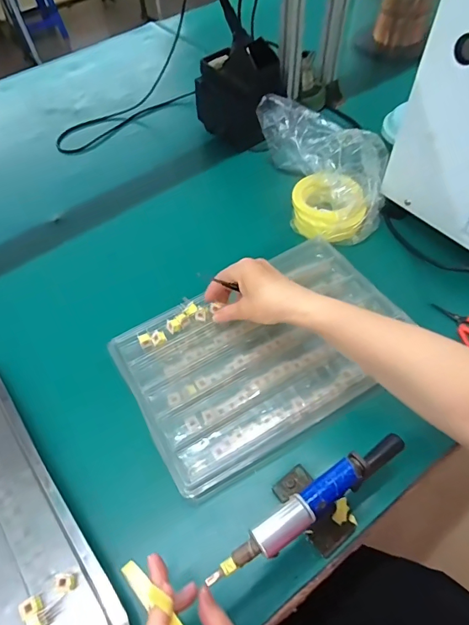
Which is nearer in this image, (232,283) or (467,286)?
(232,283)

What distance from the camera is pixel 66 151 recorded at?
0.78 m

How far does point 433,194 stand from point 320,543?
44.9 centimetres

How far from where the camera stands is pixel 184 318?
0.49 meters

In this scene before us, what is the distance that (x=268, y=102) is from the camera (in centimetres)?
65.6

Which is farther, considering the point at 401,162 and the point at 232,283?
the point at 401,162

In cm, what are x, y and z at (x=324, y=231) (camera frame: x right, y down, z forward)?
(13.0, -11.8, 59.2)

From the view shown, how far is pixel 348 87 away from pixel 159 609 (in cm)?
109.1

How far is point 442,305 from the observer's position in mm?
593

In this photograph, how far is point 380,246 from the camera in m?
0.62

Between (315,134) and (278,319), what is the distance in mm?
357

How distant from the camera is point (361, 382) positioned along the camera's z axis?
458mm

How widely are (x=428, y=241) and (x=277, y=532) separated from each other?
0.47 metres

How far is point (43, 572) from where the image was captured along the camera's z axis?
0.37 metres

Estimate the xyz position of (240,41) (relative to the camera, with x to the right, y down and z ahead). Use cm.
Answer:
(0.9, -44.7, 67.1)

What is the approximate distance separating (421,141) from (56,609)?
0.66 metres

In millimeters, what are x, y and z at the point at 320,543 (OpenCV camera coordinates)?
(83, 224, 382)

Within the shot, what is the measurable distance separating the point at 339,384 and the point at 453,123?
331 mm

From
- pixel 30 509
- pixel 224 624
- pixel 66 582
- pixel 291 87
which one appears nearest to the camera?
pixel 224 624

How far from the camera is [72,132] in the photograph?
0.81m

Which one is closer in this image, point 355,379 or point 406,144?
point 355,379

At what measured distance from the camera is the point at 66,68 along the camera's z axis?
94.1cm

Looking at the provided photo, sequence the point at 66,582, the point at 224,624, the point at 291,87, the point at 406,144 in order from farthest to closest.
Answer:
the point at 291,87 → the point at 406,144 → the point at 66,582 → the point at 224,624
